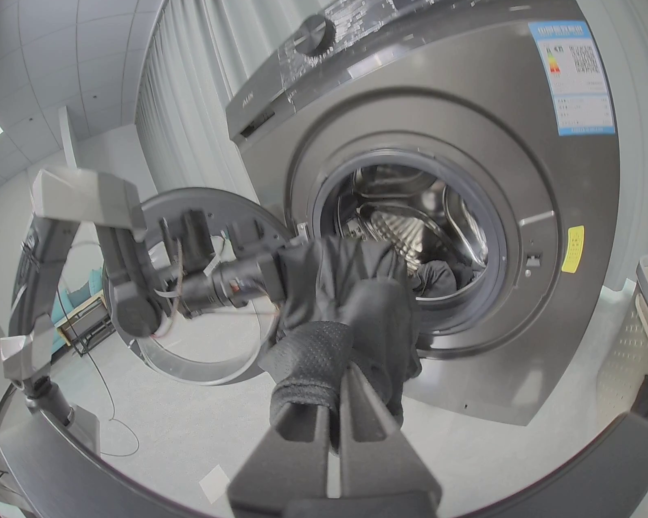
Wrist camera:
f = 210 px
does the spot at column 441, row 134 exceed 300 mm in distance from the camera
no
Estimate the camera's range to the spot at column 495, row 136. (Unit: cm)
Its depth is about 15.4 cm.
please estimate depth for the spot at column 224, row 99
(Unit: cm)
The camera is 103.6 cm from the spot at column 224, row 99.
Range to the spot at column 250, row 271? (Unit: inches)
That's 8.4 in.
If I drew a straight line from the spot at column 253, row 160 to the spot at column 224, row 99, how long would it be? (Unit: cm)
Around 110.7 cm, point to point.
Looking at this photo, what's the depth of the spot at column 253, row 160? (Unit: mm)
405 mm or so.
